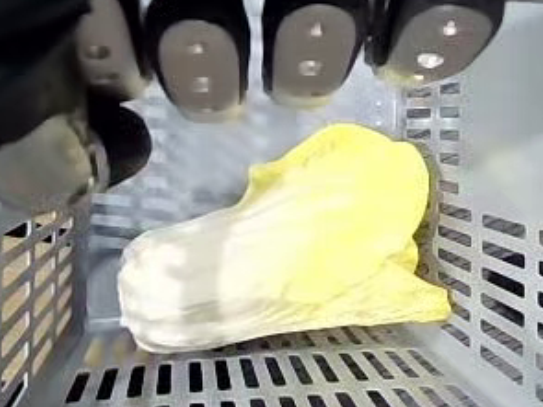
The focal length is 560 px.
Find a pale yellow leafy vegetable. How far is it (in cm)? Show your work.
Location: (313, 251)
Endpoints: (123, 254), (421, 218)
Span in the image = √((421 − 123)² + (254 − 218)²) = 300 px
Real span ≈ 16.8 cm
Depth = focal length × real span ÷ span in the image = 560 × 16.8 ÷ 300 = 31.4 cm
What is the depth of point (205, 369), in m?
0.284
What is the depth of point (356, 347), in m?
0.302
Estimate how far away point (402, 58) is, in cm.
9.3
